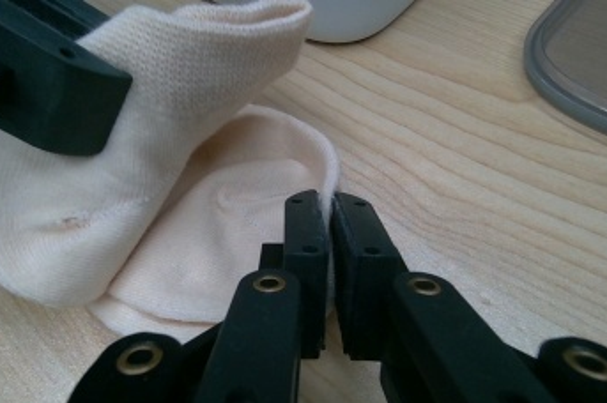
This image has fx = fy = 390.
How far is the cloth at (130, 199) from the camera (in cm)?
9.1
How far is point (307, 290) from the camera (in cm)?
7.3
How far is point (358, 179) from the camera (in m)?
0.128
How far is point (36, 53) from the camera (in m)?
0.068
